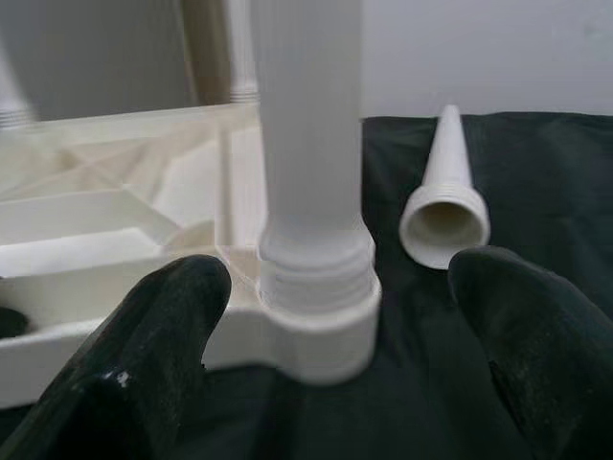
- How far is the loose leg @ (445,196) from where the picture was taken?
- Relative to the camera, the loose leg @ (445,196) sits at a depth of 0.174 m.
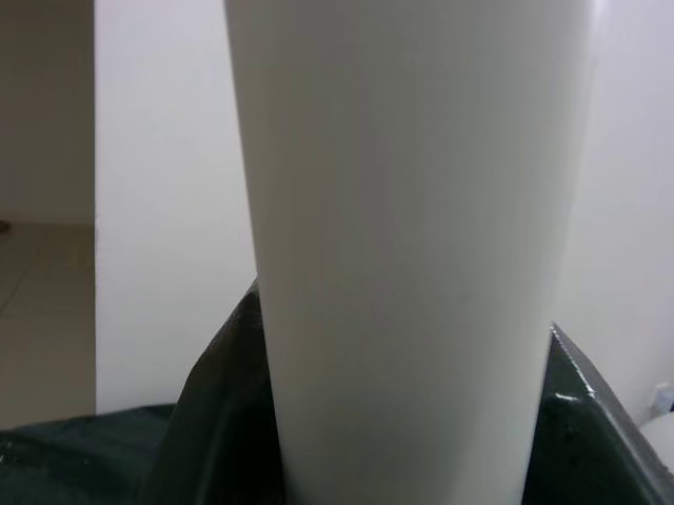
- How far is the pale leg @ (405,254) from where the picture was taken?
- Relative to the camera, the pale leg @ (405,254) sits at a depth of 0.052 m.
